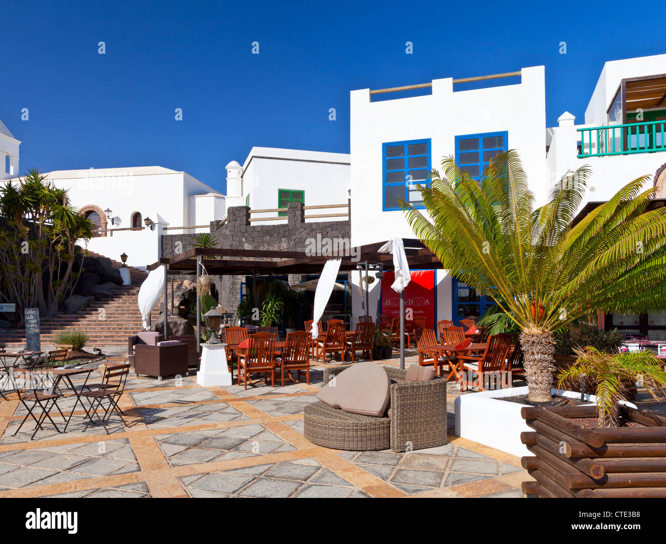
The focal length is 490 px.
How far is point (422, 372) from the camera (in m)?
5.590
